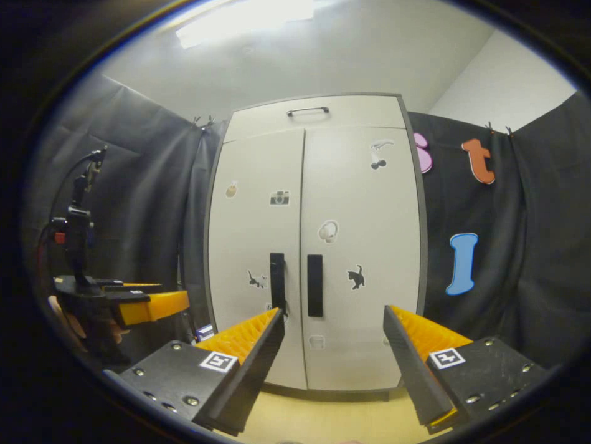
**Question:** So how far away from us is the cabinet at 312,248 in this picture (mm)? Answer in a sentence.
**Answer:** The cabinet at 312,248 has a depth from the camera of 411 mm.

**Question:** How far is pixel 420,115 from me, looking through this camera (mm)? Answer in a sentence.
**Answer:** Measured from the camera, pixel 420,115 is 725 mm away.

**Question:** I'd like the distance from the camera to pixel 458,102. Answer in mm. Answer in a sentence.
**Answer:** Pixel 458,102 appears at a camera distance of 1043 mm.

**Question:** Which of the two, pixel 340,226 or pixel 291,94, is further from the camera? Answer in a sentence.
**Answer:** In terms of distance to the camera, between pixel 340,226 and pixel 291,94 the larger belongs to pixel 291,94.

**Question:** Pixel 367,249 vs pixel 278,245: is the first one farther from the camera? Answer yes or no.
**Answer:** no

**Question:** Let me check the distance from pixel 458,102 to the cabinet at 312,248. Answer in mm. Answer in a sentence.
**Answer:** A straight line from pixel 458,102 to the cabinet at 312,248 would be 2039 mm long.

**Question:** Work out how far pixel 327,284 is from the camera's viewpoint. Answer in mm. Answer in a sentence.
**Answer:** The distance from the camera to pixel 327,284 is 390 mm.

